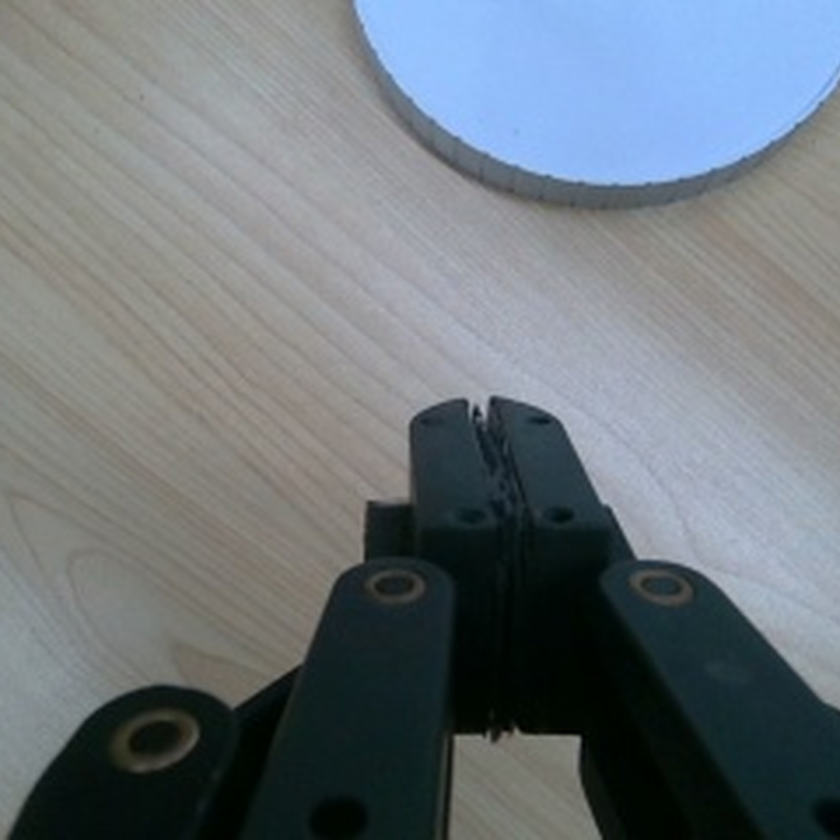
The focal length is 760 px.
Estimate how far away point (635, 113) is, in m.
0.233
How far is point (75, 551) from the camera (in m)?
0.234
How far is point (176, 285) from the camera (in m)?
0.245
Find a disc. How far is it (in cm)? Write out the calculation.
Location: (600, 103)
Edges: (393, 103), (820, 103)
Size in the image = 820 - 393 = 427 px
Actual size ≈ 13.1 cm
Depth = focal length × actual size / size in the image = 760 × 13.1 / 427 = 23.3 cm
